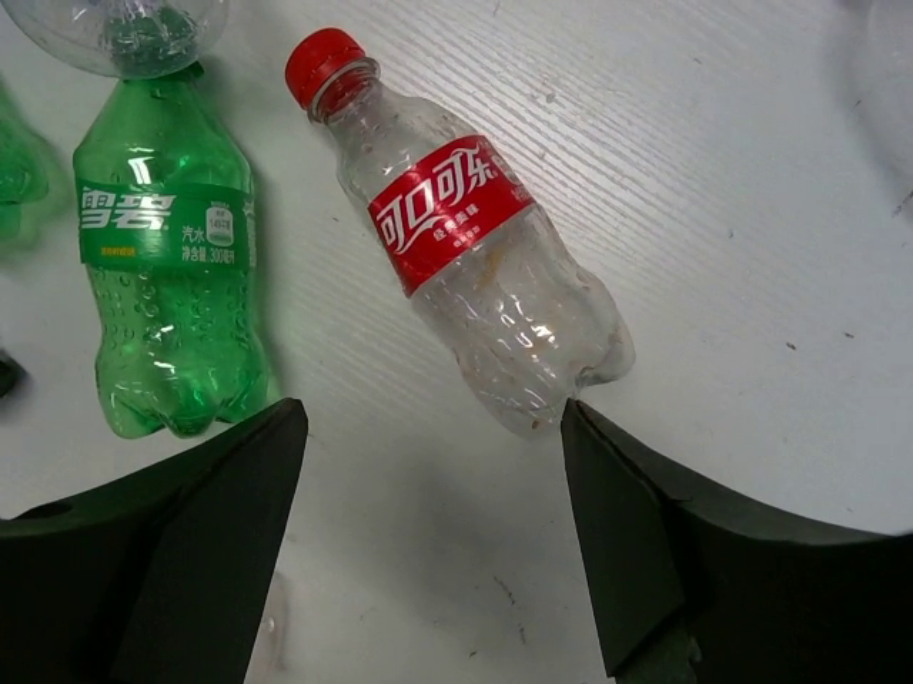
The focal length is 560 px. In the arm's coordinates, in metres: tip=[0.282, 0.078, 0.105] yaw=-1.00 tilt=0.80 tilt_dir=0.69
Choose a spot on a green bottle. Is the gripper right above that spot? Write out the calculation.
Green bottle: at (163, 174)
Where the gripper would land: (467, 368)
Error right in the image ≈ -0.102 m
Error up in the image ≈ 0.073 m
Image right, in the arm's axes = (cos(yaw), sin(yaw)) = (cos(-1.00), sin(-1.00)) = (0.540, -0.841)
Image up, in the arm's axes = (-sin(yaw), cos(yaw)) = (0.841, 0.540)
Move = error right × image right + error up × image up = -0.102 × (0.540, -0.841) + 0.073 × (0.841, 0.540) = (0.006, 0.125) m
Target = tip + move = (0.282, 0.078) + (0.006, 0.125) = (0.288, 0.203) m
Length of the move = √(0.006² + 0.125²) = 0.125 m
Lined up (within 0.02 m)? 0.125 ≥ 0.02, so no
